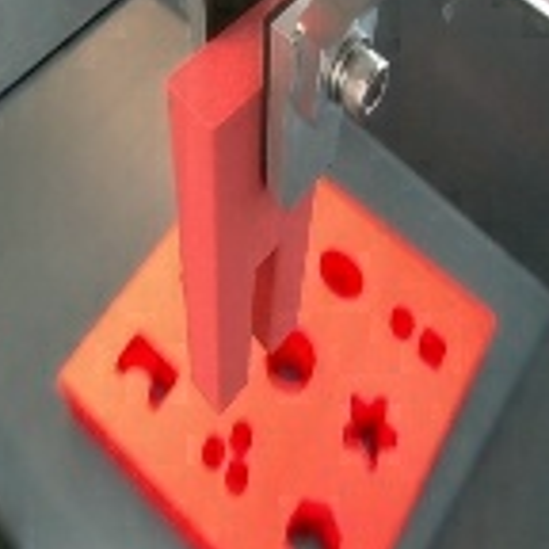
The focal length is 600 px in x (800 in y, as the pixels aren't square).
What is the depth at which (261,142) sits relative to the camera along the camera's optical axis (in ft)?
0.450

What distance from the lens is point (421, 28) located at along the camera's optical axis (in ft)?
1.687

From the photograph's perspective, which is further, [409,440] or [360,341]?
[360,341]

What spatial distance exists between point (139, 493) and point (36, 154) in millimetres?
267

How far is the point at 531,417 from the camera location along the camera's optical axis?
456 mm

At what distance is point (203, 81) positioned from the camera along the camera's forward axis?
0.129 m

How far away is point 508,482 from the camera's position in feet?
1.409

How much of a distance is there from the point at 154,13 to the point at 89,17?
6.9 centimetres

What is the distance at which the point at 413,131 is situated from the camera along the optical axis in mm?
555

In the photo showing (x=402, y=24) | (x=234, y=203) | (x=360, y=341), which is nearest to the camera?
(x=234, y=203)

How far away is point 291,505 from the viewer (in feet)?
1.277

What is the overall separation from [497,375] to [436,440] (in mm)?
107

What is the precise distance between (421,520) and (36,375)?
1.000 feet

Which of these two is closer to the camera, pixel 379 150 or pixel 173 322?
pixel 173 322

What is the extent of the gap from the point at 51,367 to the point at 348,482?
0.791 ft

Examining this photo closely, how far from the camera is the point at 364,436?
43.6 cm

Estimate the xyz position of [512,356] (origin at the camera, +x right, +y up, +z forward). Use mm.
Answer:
(195, -50, 501)

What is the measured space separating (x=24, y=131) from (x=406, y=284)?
0.371 metres

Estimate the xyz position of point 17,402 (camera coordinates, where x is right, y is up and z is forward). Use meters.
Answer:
(-0.200, -0.075, 0.453)

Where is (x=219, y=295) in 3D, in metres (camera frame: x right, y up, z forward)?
(-0.015, -0.004, 0.155)

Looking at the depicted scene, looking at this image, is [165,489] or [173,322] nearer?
[165,489]

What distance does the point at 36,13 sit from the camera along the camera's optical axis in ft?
1.918

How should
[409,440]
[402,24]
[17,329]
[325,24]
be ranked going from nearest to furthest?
[325,24], [409,440], [17,329], [402,24]
